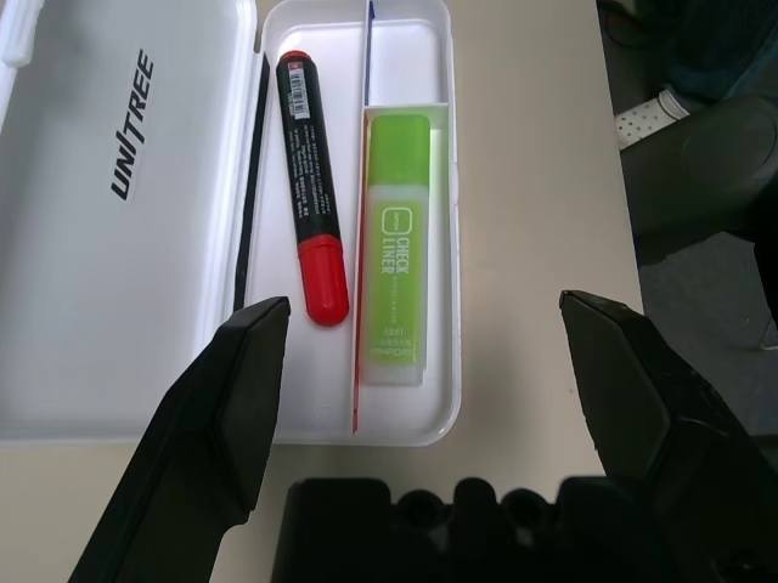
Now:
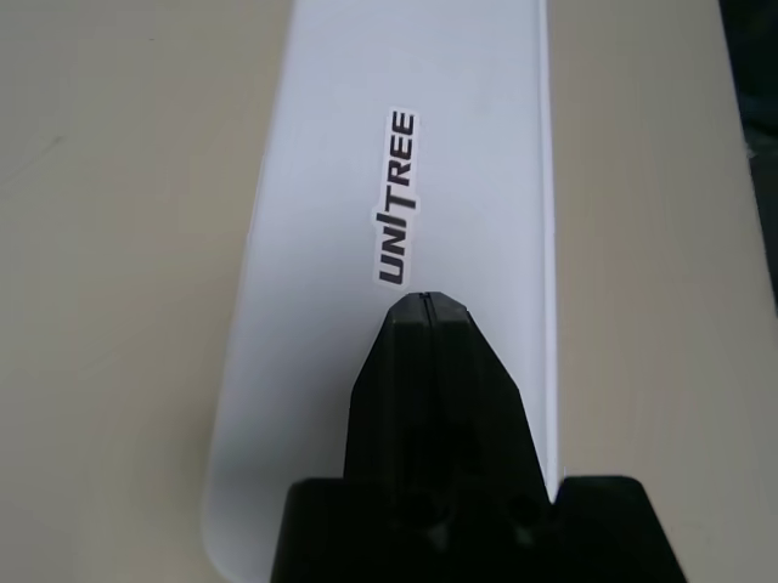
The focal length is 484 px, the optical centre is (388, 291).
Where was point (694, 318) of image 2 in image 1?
[567, 246]
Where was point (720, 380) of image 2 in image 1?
[585, 289]
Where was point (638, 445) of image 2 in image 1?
[528, 338]
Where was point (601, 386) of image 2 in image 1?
[500, 300]
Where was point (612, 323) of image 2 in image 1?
[508, 254]
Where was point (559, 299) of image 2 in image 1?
[469, 240]
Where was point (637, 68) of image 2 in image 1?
[525, 61]
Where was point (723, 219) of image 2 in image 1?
[588, 172]
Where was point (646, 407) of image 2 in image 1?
[533, 312]
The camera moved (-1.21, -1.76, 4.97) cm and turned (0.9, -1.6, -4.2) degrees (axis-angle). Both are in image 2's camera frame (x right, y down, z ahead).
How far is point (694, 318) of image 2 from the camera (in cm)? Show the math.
Match in image 1: (567, 246)
Lens distortion: small
Without the rotation = (567, 246) rotated by (-0.9, 1.6, 4.2) degrees = (585, 267)
Parallax in x = 585 - 694 = -109 px
Pixels from centre = 585 - 388 = 197 px
Depth = (focal length * move right - pixels from centre * move ahead) / parallax = (484 * (-1.21) - 197 * 4.97) / (-109) = (-585.64 - 979.09) / (-109) = -1564.73 / (-109) = 14.4 cm
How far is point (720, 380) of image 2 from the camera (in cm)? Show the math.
Match in image 1: (585, 289)
Lens distortion: small
Without the rotation = (585, 289) rotated by (-0.9, 1.6, 4.2) degrees = (600, 312)
Parallax in x = 600 - 720 = -120 px
Pixels from centre = 600 - 388 = 212 px
Depth = (focal length * move right - pixels from centre * move ahead) / parallax = (484 * (-1.21) - 212 * 4.97) / (-120) = (-585.64 - 1053.64) / (-120) = -1639.28 / (-120) = 13.7 cm
